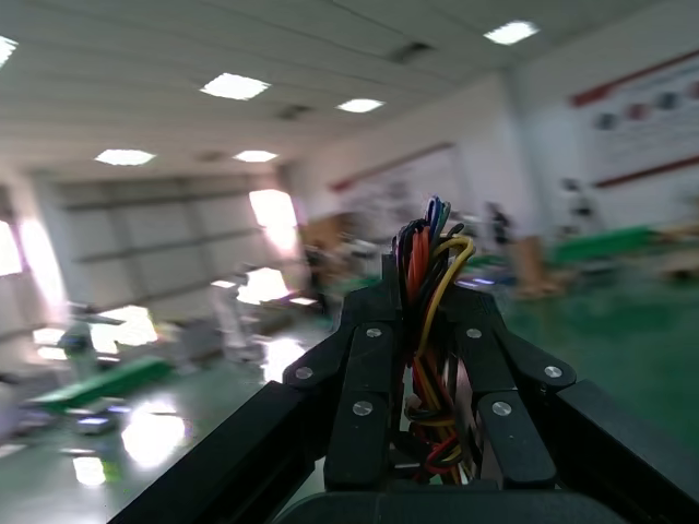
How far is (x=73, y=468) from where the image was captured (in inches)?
187.45

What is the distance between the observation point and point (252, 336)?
26.660 feet

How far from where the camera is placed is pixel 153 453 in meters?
4.556

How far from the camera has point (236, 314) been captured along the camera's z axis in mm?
8069

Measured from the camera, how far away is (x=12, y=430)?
6.826m

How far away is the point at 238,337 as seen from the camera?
8082 millimetres

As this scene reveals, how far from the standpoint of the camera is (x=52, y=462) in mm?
5170
